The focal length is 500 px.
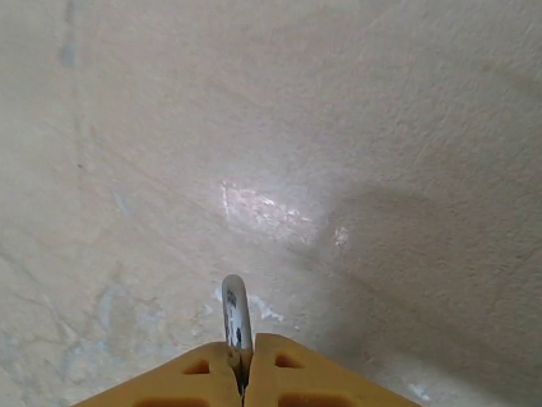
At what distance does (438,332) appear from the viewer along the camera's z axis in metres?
0.10

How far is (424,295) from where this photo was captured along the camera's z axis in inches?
3.95

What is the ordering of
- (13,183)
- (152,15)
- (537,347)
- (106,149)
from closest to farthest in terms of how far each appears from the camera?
(537,347) < (152,15) < (106,149) < (13,183)

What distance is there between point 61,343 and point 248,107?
11.9 centimetres

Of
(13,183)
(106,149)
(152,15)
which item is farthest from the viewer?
(13,183)

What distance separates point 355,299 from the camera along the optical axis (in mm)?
109

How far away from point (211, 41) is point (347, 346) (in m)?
0.07

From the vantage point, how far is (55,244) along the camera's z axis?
0.533 feet

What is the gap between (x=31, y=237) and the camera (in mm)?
169

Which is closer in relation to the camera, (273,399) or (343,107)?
(273,399)

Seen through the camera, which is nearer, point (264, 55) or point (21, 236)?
point (264, 55)

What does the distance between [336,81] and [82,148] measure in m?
0.08

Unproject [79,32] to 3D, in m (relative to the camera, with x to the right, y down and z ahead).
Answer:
(-0.052, -0.046, 0.131)

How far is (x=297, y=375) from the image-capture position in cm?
7.8

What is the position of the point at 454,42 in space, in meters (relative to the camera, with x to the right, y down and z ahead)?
(0.031, -0.027, 0.085)

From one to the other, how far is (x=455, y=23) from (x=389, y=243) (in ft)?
0.14

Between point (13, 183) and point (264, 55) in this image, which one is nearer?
point (264, 55)

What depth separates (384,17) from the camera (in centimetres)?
9.0

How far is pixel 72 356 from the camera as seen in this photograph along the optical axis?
175mm

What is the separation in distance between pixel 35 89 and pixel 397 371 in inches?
4.99

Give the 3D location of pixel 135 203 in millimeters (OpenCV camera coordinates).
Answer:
(-37, 0, 137)

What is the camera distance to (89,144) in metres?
0.14
